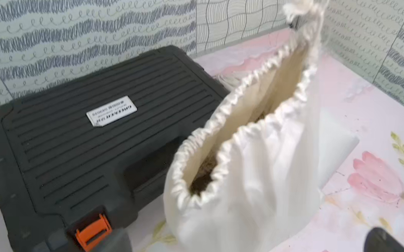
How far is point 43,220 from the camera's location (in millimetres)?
357

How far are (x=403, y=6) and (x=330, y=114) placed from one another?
1.069 feet

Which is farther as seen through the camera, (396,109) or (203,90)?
(396,109)

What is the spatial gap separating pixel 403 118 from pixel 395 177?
0.18 metres

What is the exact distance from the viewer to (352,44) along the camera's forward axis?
0.71 m

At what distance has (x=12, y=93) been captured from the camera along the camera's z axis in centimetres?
57.3

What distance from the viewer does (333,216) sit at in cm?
42.2

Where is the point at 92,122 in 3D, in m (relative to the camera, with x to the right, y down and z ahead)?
(-0.171, -0.008, 0.455)

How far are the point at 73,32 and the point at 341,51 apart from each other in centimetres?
73.6

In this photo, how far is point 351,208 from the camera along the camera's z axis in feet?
1.40

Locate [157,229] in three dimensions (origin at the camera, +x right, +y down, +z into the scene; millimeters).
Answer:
(-62, 144, 424)

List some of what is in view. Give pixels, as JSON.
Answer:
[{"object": "soil bag", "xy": [254, 200]}]

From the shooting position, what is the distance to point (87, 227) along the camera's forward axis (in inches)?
14.28

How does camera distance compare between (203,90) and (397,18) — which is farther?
(397,18)

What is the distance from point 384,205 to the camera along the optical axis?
42.8 centimetres

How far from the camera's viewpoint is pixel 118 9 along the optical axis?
55.6 centimetres

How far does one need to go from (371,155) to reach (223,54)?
0.44 meters

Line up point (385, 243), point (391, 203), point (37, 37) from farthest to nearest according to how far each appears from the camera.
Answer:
point (37, 37) → point (391, 203) → point (385, 243)
